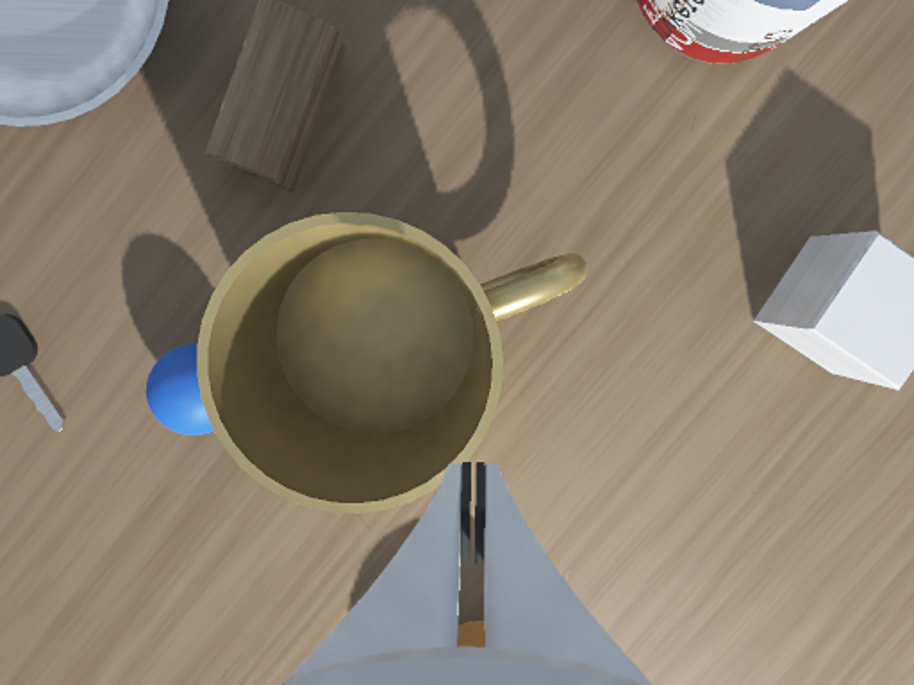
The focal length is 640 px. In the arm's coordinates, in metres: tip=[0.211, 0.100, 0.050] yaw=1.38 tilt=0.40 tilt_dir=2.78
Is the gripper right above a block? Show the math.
Block: pixel (848, 307)
Going straight down, the gripper lands at: (454, 392)
Offset right in the picture ≈ 0.137 m
Offset up in the picture ≈ 0.038 m
Picture right, in the arm's axes = (cos(yaw), sin(yaw)) = (cos(1.38), sin(1.38)) = (0.190, 0.982)
Picture up, in the arm's axes = (-sin(yaw), cos(yaw)) = (-0.982, 0.190)
Move = offset right × picture right + offset up × picture up = 0.137 × (0.190, 0.982) + 0.038 × (-0.982, 0.190) = (-0.011, 0.142) m
New position = tip + move = (0.211, 0.100) + (-0.011, 0.142) = (0.200, 0.242) m
Length of the move = √((-0.011)² + 0.142²) = 0.142 m
Lined up (within 0.02 m)? 0.142 ≥ 0.02, so no
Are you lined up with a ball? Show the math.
Ball: pixel (177, 393)
Going straight down, the gripper lands at: (454, 392)
Offset right in the picture ≈ -0.098 m
Offset up in the picture ≈ 0.006 m
Picture right, in the arm's axes = (cos(yaw), sin(yaw)) = (cos(1.38), sin(1.38)) = (0.190, 0.982)
Picture up, in the arm's axes = (-sin(yaw), cos(yaw)) = (-0.982, 0.190)
Move = offset right × picture right + offset up × picture up = -0.098 × (0.190, 0.982) + 0.006 × (-0.982, 0.190) = (-0.025, -0.095) m
New position = tip + move = (0.211, 0.100) + (-0.025, -0.095) = (0.186, 0.005) m
Length of the move = √((-0.025)² + (-0.095)²) = 0.098 m
Lined up (within 0.02 m)? 0.098 ≥ 0.02, so no
